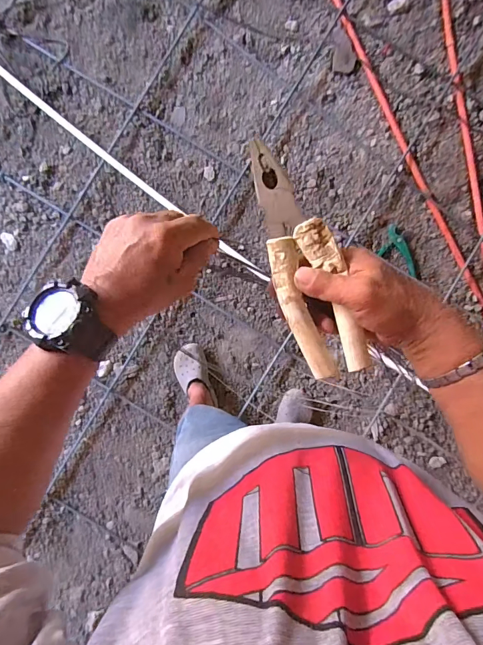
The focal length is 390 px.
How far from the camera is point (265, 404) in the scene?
126.2cm

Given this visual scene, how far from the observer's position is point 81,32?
4.441ft

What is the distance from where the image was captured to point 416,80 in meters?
1.35

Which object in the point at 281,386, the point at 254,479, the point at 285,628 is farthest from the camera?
the point at 281,386

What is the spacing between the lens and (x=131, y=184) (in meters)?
1.31

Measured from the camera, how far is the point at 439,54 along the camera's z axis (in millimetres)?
1360

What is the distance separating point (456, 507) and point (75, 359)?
32.0 cm

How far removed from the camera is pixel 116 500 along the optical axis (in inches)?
48.33

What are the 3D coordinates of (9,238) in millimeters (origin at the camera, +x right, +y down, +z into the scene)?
(-742, -259, 1292)

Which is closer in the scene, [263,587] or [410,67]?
[263,587]

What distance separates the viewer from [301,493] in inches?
10.93

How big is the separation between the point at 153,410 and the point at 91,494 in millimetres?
337

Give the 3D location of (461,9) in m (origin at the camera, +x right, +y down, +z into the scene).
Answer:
(0.707, -0.992, 1.365)

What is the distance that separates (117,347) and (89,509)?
53.6 centimetres

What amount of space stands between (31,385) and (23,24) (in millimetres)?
1539

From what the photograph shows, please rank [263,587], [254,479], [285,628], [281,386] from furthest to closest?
[281,386] > [254,479] > [263,587] > [285,628]

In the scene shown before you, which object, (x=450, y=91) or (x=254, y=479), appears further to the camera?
(x=450, y=91)

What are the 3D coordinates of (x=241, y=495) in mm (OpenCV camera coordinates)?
(0, 136, 291)

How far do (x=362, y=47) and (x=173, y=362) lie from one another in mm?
1171

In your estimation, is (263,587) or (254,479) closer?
(263,587)

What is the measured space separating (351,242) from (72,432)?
108.5 cm

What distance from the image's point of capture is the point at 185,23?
53.24 inches

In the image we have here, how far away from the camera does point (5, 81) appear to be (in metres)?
1.32
